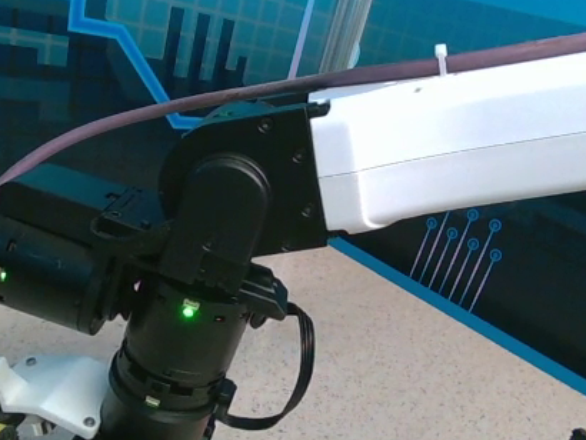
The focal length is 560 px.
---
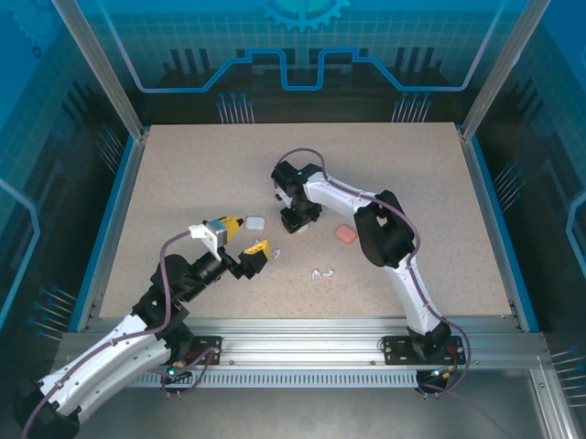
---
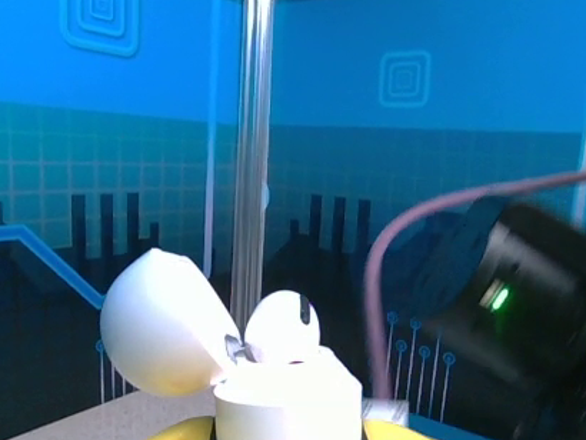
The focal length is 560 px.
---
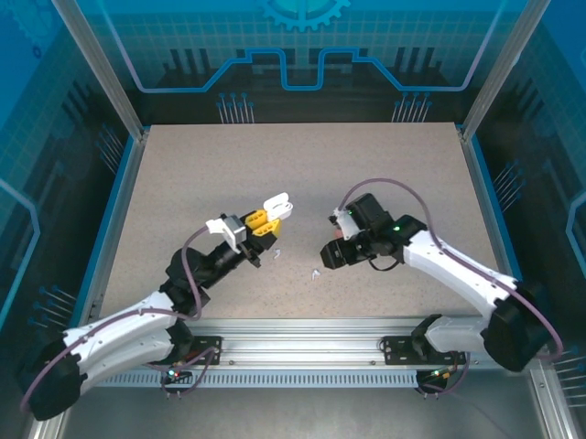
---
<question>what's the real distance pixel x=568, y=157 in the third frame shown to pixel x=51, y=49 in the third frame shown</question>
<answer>632 millimeters</answer>
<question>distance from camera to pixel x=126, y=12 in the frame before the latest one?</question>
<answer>745 millimeters</answer>
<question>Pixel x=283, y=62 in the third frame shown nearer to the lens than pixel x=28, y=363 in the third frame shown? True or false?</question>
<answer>false</answer>
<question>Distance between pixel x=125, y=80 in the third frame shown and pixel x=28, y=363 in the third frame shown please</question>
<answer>387 millimeters</answer>
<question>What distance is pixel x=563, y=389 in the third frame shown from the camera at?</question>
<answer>237 millimeters</answer>
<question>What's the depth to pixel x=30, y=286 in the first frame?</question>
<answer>245 millimeters</answer>
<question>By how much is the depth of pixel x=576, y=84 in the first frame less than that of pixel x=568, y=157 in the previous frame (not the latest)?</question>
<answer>462 millimeters</answer>
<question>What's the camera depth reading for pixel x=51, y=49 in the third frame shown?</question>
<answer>668 millimeters</answer>
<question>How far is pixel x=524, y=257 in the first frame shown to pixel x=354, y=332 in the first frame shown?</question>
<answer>282 millimeters</answer>
